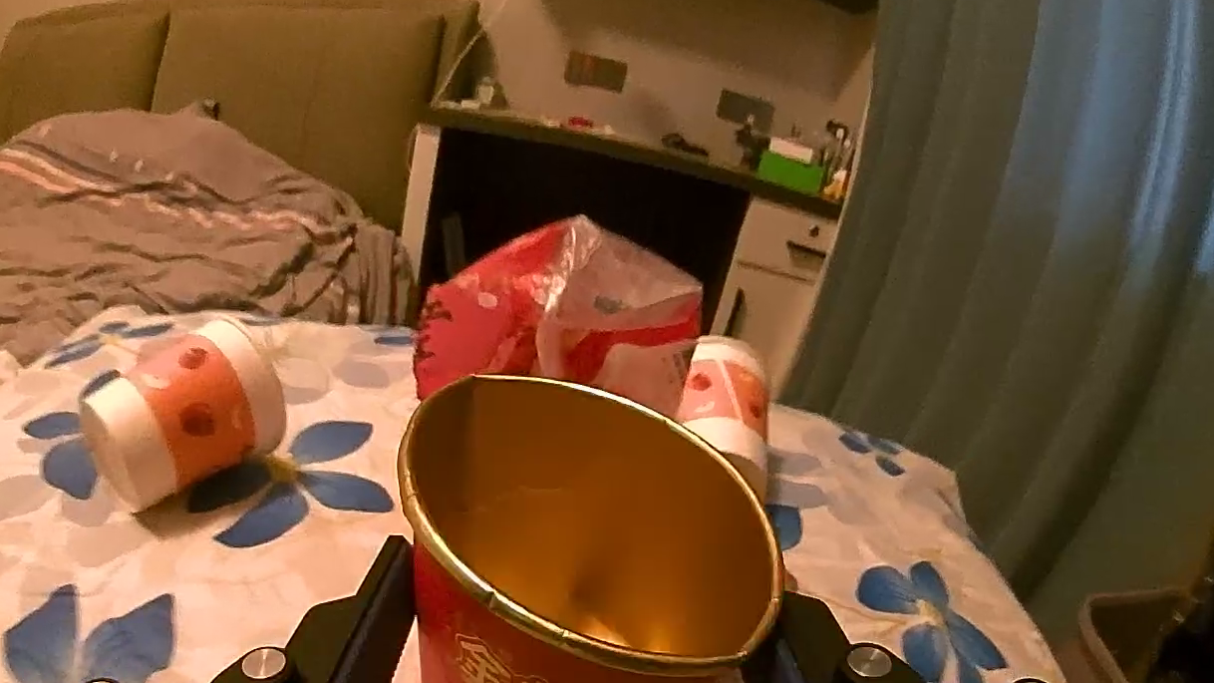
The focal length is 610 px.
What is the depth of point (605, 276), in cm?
20.0
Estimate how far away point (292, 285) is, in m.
0.946
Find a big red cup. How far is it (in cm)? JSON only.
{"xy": [593, 560], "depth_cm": 13.9}
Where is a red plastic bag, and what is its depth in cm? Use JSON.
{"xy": [576, 303], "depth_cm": 19.7}
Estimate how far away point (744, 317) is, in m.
1.298
